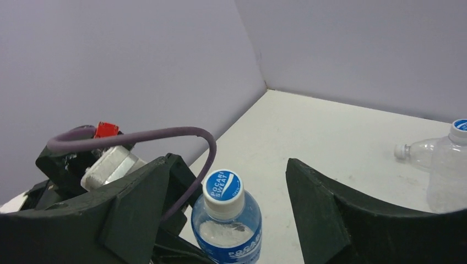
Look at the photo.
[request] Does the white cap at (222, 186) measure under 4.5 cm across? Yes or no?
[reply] Yes.
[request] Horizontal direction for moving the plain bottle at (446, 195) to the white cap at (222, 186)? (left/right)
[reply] Left.
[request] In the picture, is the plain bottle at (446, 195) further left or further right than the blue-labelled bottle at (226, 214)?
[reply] Right.
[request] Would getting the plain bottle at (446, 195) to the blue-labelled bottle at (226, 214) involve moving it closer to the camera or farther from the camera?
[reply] Closer.
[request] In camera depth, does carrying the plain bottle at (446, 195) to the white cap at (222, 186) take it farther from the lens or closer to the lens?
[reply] Closer.
